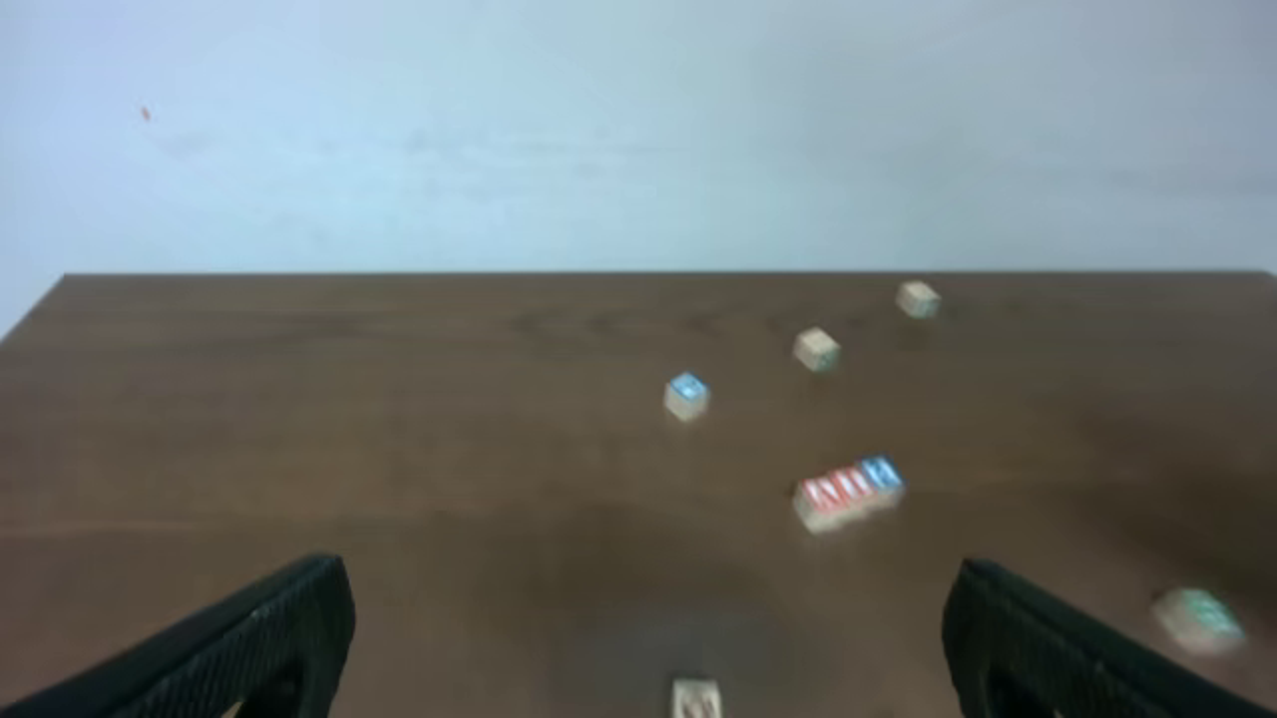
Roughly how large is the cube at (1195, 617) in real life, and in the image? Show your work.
Real size ≈ 5.8 cm
Endpoints: (1174, 591), (1222, 651)
Size in the image = √((1222 − 1174)² + (651 − 591)²) = 77 px
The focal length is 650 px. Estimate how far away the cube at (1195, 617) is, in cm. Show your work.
Depth = focal length × real size / size in the image = 650 × 5.8 / 77 = 49.0 cm
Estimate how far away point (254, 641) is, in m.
0.073
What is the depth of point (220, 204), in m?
0.745
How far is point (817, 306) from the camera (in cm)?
79.5
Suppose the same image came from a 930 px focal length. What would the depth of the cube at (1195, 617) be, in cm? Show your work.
Depth = focal length × real size / size in the image = 930 × 5.8 / 77 = 70.1 cm
